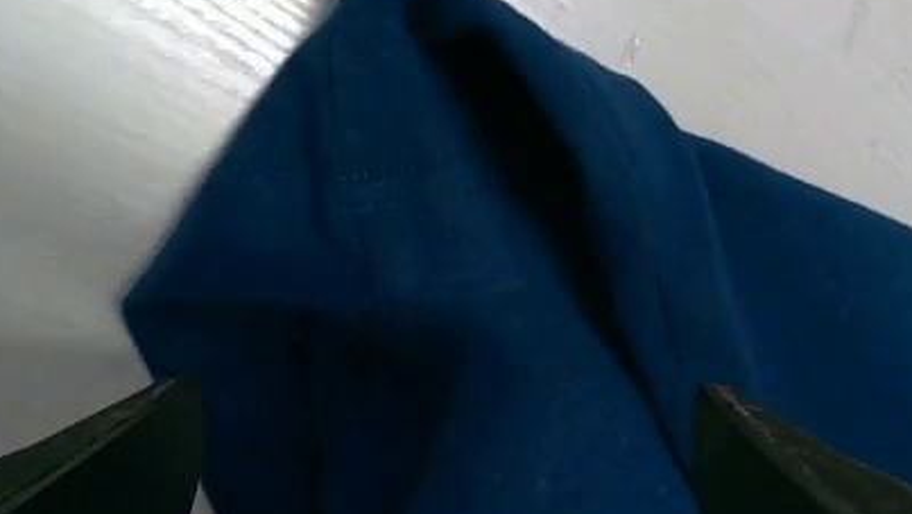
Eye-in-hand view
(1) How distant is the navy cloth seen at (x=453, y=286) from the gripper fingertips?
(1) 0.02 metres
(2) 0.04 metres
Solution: (2) 0.04 metres
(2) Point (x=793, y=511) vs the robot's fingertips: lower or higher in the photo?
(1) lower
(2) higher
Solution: (1) lower
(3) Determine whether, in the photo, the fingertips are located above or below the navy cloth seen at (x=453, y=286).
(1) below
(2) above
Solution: (1) below
